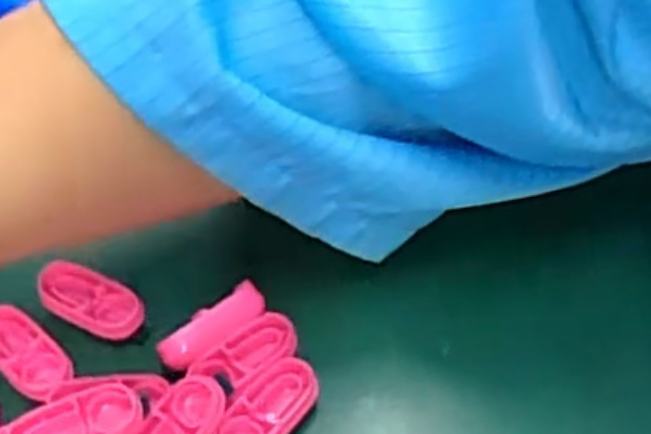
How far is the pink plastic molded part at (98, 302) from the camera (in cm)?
29.2
